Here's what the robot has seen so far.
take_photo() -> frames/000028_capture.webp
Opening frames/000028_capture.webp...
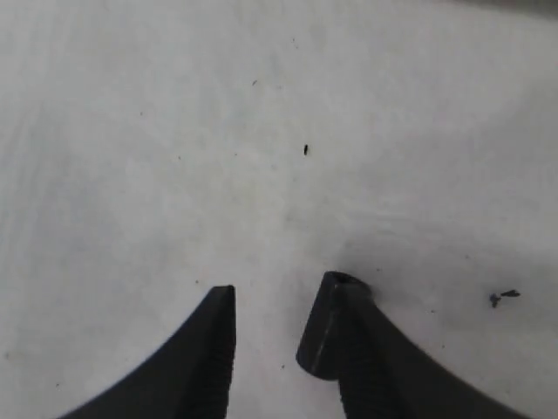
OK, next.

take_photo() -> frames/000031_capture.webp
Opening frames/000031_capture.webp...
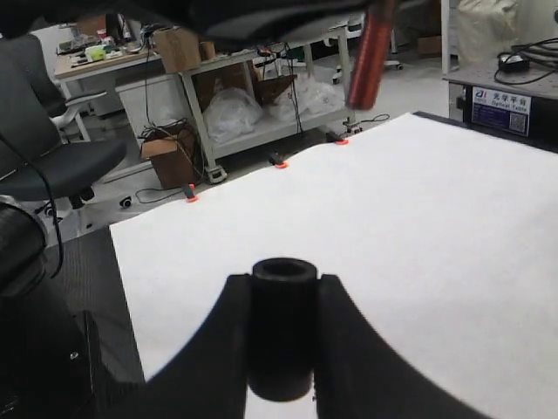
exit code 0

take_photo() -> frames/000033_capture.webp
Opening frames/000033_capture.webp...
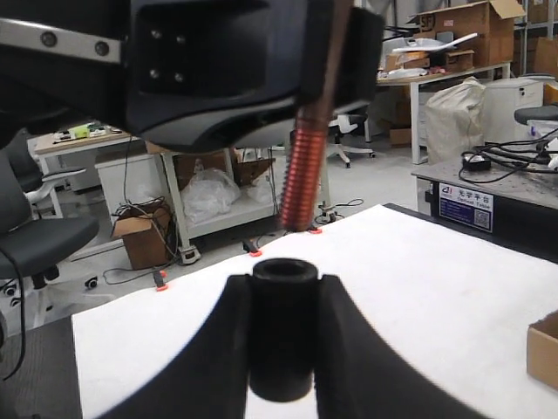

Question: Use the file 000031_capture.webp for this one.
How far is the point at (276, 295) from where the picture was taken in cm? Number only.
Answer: 10.1

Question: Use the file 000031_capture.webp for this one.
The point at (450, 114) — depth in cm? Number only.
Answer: 84.5

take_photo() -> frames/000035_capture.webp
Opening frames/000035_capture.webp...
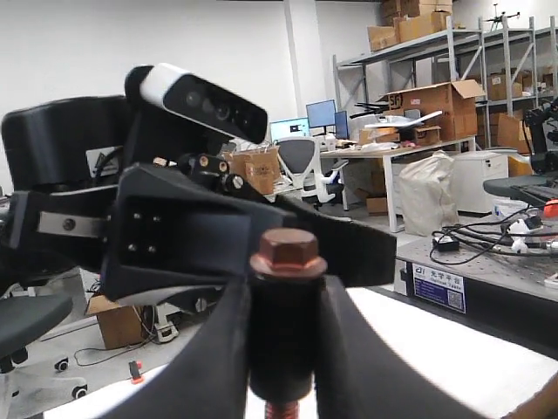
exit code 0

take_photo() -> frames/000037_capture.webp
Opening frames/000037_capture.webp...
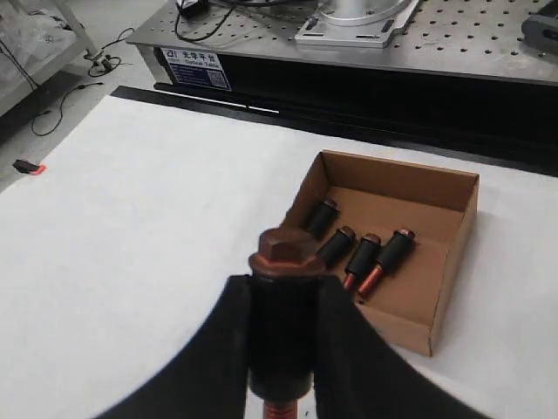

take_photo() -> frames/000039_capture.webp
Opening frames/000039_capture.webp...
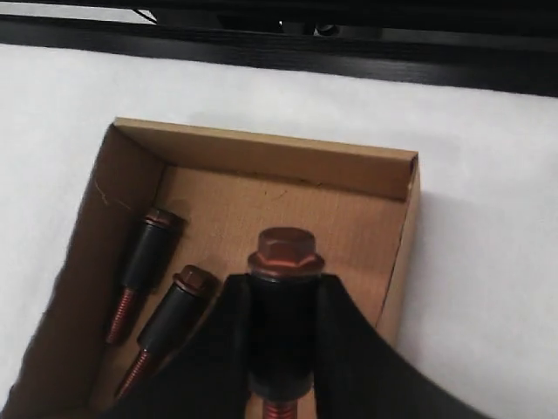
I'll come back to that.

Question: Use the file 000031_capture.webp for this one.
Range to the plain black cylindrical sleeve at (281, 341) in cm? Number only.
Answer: 10.2

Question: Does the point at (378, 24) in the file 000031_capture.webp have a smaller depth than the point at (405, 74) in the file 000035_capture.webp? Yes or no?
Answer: yes

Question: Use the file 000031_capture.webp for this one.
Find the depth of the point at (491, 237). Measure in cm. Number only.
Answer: 45.7

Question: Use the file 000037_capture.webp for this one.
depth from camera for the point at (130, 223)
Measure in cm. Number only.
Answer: 51.1

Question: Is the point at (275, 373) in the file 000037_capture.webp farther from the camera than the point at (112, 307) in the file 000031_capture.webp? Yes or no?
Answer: no

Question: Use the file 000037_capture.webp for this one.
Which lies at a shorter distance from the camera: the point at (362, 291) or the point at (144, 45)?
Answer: point at (362, 291)

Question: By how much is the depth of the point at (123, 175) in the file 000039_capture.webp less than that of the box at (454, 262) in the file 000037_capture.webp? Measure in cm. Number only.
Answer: 10.9

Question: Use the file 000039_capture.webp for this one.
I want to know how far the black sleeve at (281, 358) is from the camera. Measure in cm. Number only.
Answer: 10.3

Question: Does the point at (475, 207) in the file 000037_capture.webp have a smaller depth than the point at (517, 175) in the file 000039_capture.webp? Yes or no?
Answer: no

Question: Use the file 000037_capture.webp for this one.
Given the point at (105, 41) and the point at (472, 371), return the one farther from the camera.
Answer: point at (105, 41)

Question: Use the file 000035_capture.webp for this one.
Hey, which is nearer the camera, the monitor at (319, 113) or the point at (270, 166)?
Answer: point at (270, 166)

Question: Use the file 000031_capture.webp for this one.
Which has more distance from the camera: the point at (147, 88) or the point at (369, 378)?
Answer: point at (147, 88)

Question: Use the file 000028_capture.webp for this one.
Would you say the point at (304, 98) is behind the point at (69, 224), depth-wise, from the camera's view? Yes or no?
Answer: no

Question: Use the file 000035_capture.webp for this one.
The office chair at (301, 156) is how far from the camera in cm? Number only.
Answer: 335.0

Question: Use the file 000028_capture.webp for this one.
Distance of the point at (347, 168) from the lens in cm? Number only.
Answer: 16.4

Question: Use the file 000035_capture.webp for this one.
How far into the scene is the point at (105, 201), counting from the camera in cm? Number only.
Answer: 19.3

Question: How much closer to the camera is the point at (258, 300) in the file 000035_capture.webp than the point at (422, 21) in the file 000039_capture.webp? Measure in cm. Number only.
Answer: 13.1

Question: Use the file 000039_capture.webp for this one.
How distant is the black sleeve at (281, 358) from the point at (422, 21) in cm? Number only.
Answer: 19.7

